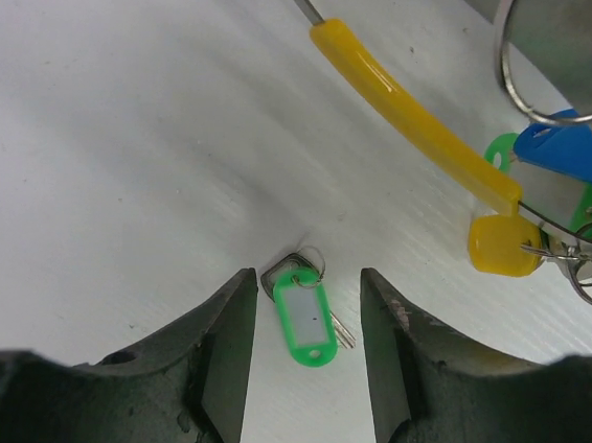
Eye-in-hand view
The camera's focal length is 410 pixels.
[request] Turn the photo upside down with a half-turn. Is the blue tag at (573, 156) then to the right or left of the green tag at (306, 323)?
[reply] Left.
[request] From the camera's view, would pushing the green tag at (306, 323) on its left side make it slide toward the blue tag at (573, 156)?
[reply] Yes.
